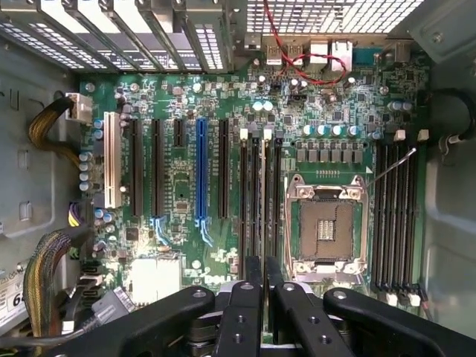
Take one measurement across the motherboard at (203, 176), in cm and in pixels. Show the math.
True size ≈ 31.5 cm
Edge pixels: (80, 177), (424, 176)
Size in the image = √((424 − 80)² + (177 − 176)²) = 344 px
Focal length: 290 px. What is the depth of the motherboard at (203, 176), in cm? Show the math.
Depth = focal length × true size / size in the image = 290 × 31.5 / 344 = 26.6 cm
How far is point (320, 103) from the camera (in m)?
0.265
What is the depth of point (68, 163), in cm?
26.3
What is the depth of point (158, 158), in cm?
26.3
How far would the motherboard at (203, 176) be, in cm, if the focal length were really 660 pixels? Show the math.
Depth = focal length × true size / size in the image = 660 × 31.5 / 344 = 60.4 cm
